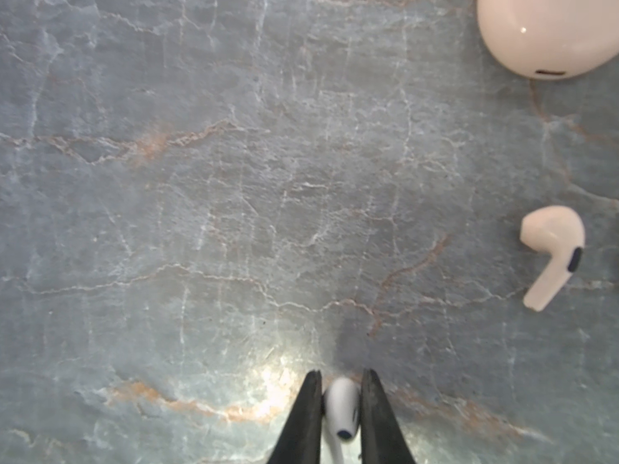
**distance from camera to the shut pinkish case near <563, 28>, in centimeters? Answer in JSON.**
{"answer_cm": 7.3}

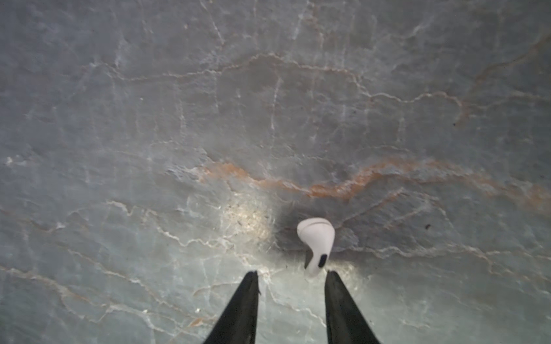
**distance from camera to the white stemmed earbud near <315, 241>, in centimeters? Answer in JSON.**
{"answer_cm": 10.9}

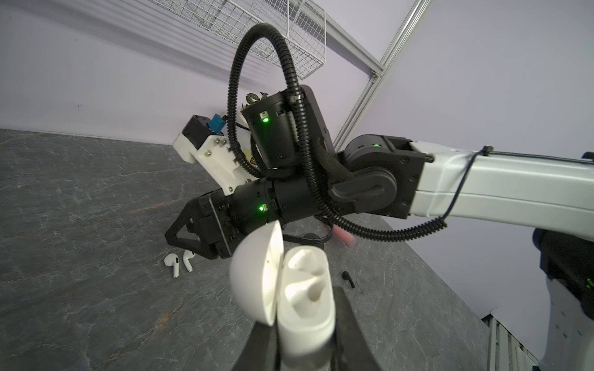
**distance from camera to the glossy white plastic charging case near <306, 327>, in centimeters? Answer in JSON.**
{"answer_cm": 6.4}

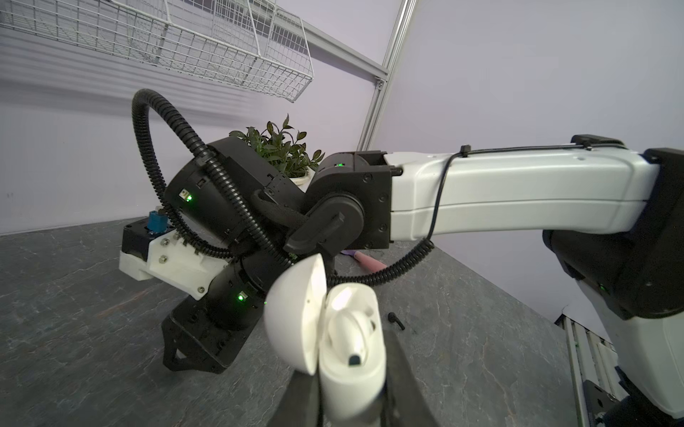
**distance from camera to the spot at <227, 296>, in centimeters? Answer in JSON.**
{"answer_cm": 20.7}

